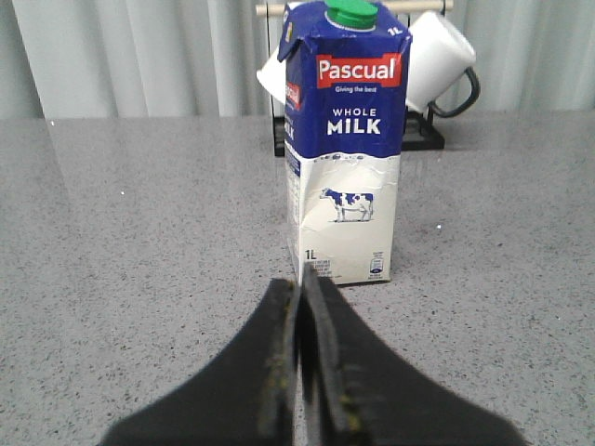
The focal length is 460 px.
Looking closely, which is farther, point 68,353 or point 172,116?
point 172,116

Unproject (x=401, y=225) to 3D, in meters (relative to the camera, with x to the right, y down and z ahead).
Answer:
(0.099, 0.020, 0.441)

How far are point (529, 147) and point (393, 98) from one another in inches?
15.56

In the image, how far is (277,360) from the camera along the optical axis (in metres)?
0.075

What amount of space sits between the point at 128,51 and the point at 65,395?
22.13 inches

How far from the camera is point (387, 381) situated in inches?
2.63

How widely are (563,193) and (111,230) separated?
0.464 metres

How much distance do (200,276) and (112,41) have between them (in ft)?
1.604

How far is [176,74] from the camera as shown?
0.721 metres

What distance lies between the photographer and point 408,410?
5.7 cm

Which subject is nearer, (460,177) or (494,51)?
(460,177)

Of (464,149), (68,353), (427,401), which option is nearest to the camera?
(427,401)

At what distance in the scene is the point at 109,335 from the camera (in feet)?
1.046

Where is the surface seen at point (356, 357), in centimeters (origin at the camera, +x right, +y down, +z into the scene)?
(1.0, 2.5, 7.5)

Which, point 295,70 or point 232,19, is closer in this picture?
point 295,70

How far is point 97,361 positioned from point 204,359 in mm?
69

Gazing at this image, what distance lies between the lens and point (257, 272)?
1.242 ft

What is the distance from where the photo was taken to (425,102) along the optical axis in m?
0.555

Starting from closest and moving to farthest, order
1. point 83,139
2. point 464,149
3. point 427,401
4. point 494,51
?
point 427,401
point 464,149
point 83,139
point 494,51

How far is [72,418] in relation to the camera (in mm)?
262

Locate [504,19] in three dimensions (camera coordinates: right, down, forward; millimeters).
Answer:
(308, -276, 690)

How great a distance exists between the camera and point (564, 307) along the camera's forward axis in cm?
33.6

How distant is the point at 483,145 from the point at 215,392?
0.616 metres
